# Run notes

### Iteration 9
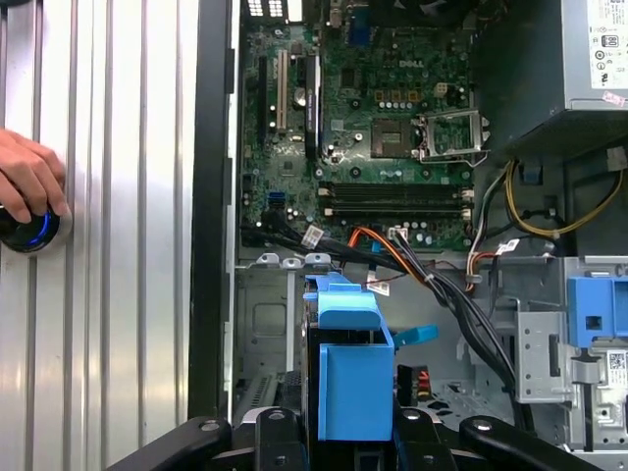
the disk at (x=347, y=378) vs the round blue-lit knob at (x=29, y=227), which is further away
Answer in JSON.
{"estimate": "round blue-lit knob"}
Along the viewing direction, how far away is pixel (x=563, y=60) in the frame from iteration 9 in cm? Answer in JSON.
{"estimate_cm": 27.7}
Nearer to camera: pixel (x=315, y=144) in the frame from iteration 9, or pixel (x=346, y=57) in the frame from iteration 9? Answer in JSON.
{"estimate": "pixel (x=315, y=144) in the frame from iteration 9"}

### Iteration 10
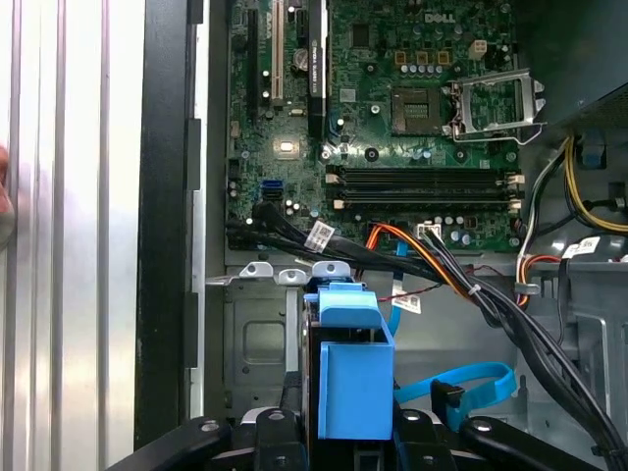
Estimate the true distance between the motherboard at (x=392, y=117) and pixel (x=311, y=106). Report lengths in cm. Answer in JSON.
{"estimate_cm": 9.6}

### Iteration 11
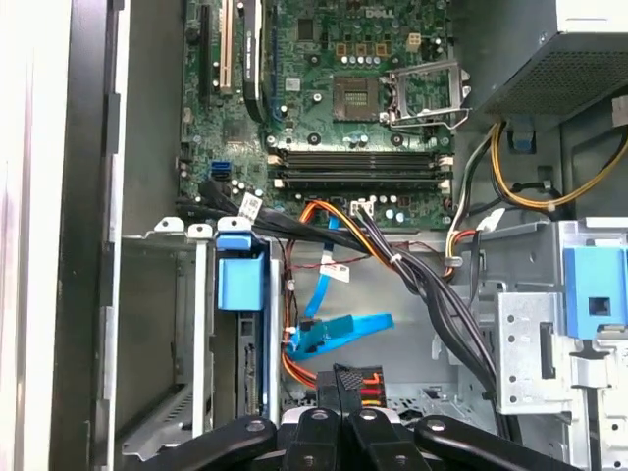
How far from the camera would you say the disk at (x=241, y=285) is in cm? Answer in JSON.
{"estimate_cm": 20.1}
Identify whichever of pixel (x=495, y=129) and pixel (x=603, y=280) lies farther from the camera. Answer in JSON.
{"estimate": "pixel (x=495, y=129)"}
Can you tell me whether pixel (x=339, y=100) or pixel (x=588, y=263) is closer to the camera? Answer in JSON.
{"estimate": "pixel (x=588, y=263)"}
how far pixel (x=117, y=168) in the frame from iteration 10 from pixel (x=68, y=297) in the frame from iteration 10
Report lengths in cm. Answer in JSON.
{"estimate_cm": 12.0}
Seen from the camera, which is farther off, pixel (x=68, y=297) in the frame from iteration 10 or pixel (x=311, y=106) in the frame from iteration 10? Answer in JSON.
{"estimate": "pixel (x=68, y=297) in the frame from iteration 10"}
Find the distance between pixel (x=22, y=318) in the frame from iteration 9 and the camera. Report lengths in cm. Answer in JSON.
{"estimate_cm": 41.5}
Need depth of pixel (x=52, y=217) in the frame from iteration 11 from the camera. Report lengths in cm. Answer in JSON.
{"estimate_cm": 36.3}
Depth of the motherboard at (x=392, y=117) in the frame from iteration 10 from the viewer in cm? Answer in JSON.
{"estimate_cm": 32.7}
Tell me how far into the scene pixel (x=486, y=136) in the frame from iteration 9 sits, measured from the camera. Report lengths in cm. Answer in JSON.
{"estimate_cm": 38.8}
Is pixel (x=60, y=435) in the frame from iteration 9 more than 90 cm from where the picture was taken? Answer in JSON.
{"estimate": false}
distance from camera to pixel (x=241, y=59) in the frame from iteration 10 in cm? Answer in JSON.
{"estimate_cm": 33.0}
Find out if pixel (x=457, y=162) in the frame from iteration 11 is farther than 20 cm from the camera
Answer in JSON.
{"estimate": true}
